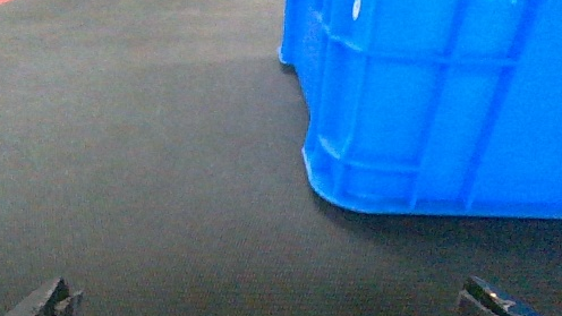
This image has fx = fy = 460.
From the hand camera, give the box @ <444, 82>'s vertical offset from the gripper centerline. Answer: up: 0.8 cm
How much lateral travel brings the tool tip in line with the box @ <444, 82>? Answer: right: 9.2 cm
